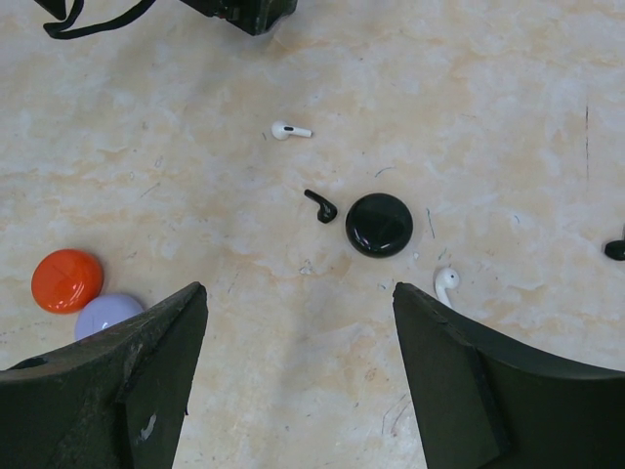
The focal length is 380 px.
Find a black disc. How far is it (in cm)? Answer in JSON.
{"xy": [378, 224], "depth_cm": 27.7}
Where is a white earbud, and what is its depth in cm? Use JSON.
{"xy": [283, 131], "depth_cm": 30.9}
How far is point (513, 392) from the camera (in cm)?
6.6
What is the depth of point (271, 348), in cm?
27.7
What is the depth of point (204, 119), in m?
0.328
